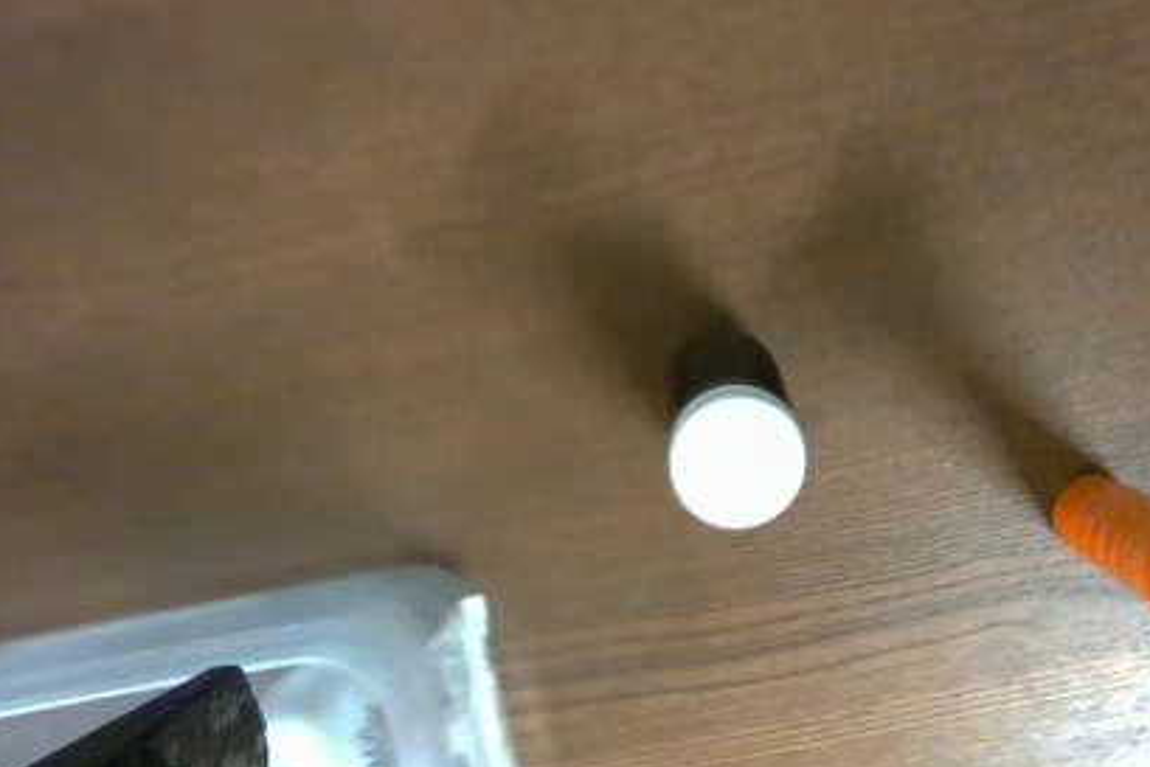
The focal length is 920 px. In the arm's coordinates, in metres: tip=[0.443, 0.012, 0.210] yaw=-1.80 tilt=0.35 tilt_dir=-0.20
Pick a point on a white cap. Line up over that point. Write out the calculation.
White cap: at (738, 434)
Spot straight below the gripper: (707, 507)
Gap right in the image: about 0.007 m
Gap up in the image: about 0.016 m
Image right, in the arm's axes = (cos(yaw), sin(yaw)) = (cos(-1.80), sin(-1.80)) = (-0.227, -0.974)
Image up, in the arm's axes = (-sin(yaw), cos(yaw)) = (0.974, -0.227)
Move = gap right * image right + gap up * image up = 0.007 * (-0.227, -0.974) + 0.016 * (0.974, -0.227) = (0.014, -0.010) m
Goal = tip + move = (0.443, 0.012) + (0.014, -0.010) = (0.457, 0.002) m
Length of the move = sqrt(0.014^2 + (-0.010)^2) = 0.017 m
Lined up to begin with (within 0.02 m)? 0.017 < 0.02, so yes
